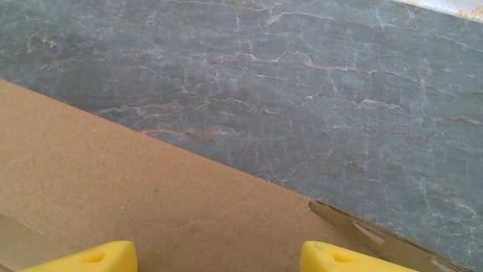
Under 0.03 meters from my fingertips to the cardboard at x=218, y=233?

yes

